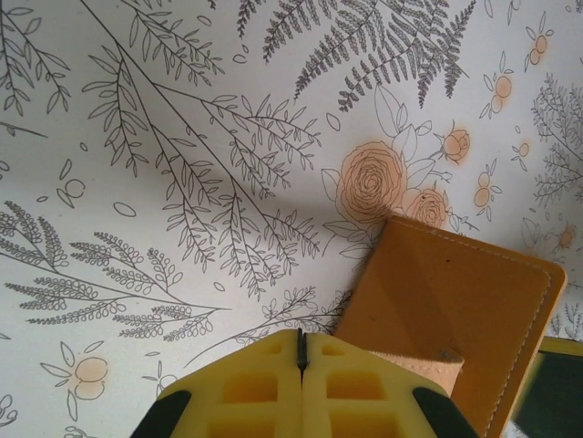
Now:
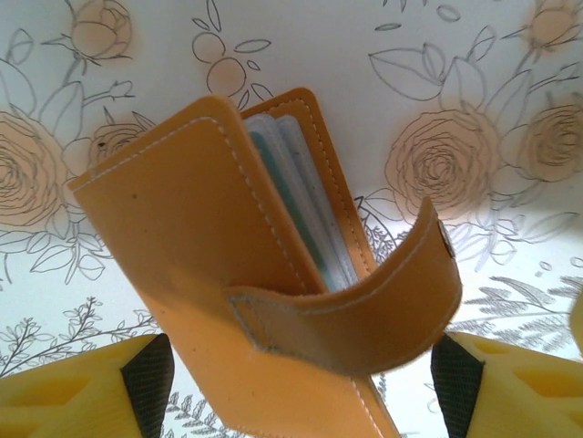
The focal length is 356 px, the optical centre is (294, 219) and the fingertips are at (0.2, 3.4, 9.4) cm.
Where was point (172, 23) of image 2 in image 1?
[479, 160]
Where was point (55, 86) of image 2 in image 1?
[424, 156]
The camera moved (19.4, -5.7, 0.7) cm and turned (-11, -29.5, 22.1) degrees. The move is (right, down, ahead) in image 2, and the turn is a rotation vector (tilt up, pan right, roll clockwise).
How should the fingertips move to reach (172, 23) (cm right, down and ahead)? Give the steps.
Match in image 1: (479, 160)
Lens distortion: small
With the camera's turn undone = (479, 160) rotated by (11, 29.5, -22.1) degrees = (784, -144)
Disparity in x = 784 − 172 = 612 px
Pixels from centre = 784 − 294 = 490 px
Depth = (focal length × move right − pixels from centre × move ahead) / disparity = (356 × 19.4 − 490 × 0.7) / 612 = (6906.4 − 343) / 612 = 6563.4 / 612 = 10.7 cm
Right of the camera = (x − centre x) × depth / focal length = (172 − 294) × 10.7 / 356 = -3.7 cm
Down from the camera = (y − centre y) × depth / focal length = (23 − 219) × 10.7 / 356 = -5.9 cm
From the fingertips = (right, down, depth) − fingertips = (-3.7, -5.9, 10.7) − (0.2, 3.4, 9.4) = (-3.9, -9.3, 1.3) cm
Between the fingers? no
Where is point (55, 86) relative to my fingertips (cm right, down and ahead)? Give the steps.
Match in image 1: (424, 156)
Lens distortion: small
With the camera's turn undone = (424, 156) rotated by (11, 29.5, -22.1) degrees = (655, -80)
Disparity in x = 655 − 55 = 600 px
Pixels from centre = 655 − 294 = 361 px
Depth = (focal length × move right − pixels from centre × move ahead) / disparity = (356 × 19.4 − 361 × 0.7) / 600 = (6906.4 − 252.7) / 600 = 6653.7 / 600 = 11.1 cm
Right of the camera ≈ -7.6 cm
Down from the camera ≈ -4.2 cm
From the fingertips = (right, down, depth) − fingertips = (-7.6, -4.2, 11.1) − (0.2, 3.4, 9.4) = (-7.8, -7.6, 1.7) cm
Between the fingers? no
